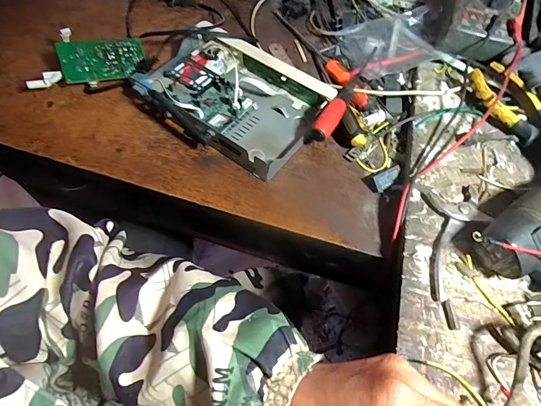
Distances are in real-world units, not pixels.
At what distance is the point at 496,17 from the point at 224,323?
495 millimetres

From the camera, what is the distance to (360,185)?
1.386ft

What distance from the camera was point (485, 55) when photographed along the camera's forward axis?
1.528ft

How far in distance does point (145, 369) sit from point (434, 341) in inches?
9.20

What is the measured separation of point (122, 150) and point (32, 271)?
0.606 ft

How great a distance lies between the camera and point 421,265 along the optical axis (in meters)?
0.336

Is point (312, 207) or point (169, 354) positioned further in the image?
point (312, 207)

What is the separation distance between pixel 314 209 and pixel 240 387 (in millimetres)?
215

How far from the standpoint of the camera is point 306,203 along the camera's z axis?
0.407 meters

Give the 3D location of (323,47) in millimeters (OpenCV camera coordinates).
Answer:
(78, -230, 535)

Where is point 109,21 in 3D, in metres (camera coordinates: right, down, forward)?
(-0.235, -0.265, 0.527)

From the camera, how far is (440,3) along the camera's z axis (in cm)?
52.0

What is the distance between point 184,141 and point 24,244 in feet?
0.678

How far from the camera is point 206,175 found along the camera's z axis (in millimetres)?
421

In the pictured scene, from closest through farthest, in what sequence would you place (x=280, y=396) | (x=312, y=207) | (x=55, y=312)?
(x=280, y=396) → (x=55, y=312) → (x=312, y=207)

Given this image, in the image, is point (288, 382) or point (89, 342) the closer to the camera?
point (288, 382)

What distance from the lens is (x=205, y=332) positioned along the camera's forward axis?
9.88 inches

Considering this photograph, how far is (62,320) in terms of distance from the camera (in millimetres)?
304

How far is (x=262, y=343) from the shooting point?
0.815 feet

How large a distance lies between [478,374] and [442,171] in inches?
7.94

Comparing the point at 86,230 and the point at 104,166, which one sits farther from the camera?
the point at 104,166

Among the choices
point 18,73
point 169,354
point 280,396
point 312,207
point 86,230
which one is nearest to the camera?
point 280,396

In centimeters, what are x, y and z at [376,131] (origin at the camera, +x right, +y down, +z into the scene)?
(13.4, -9.1, 45.6)
